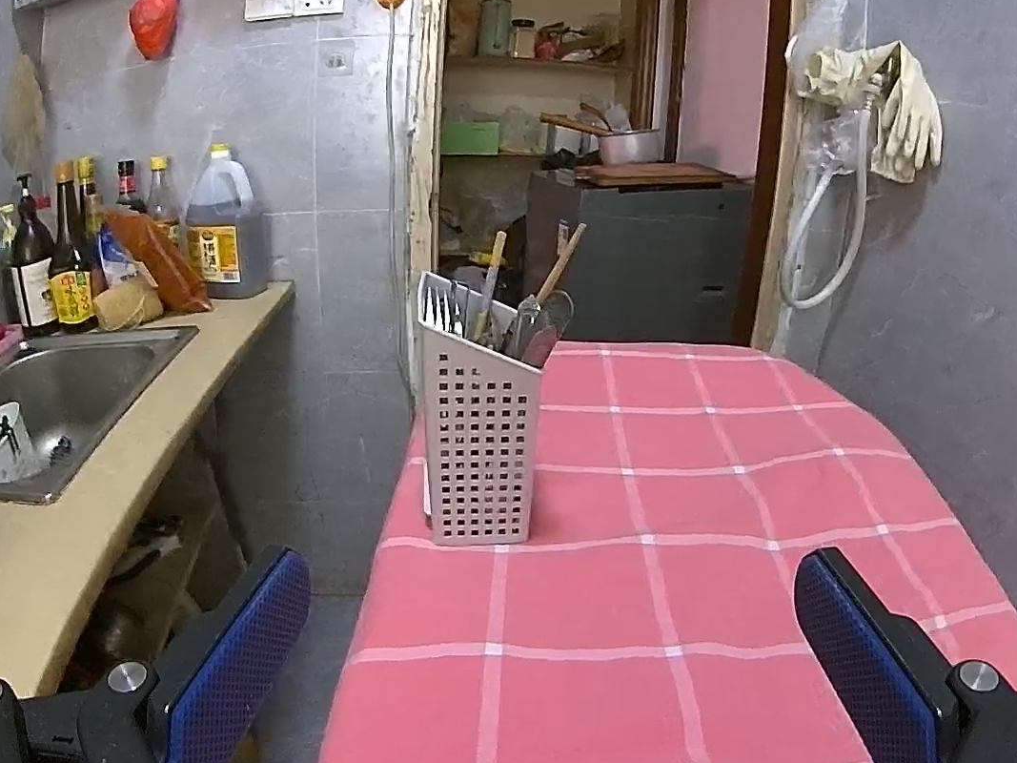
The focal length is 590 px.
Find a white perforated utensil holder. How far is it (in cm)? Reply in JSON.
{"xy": [478, 444], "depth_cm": 37.3}
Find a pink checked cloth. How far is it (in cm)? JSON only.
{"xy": [659, 626], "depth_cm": 33.3}
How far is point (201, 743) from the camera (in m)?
0.060
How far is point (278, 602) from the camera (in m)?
0.092
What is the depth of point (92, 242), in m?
0.695
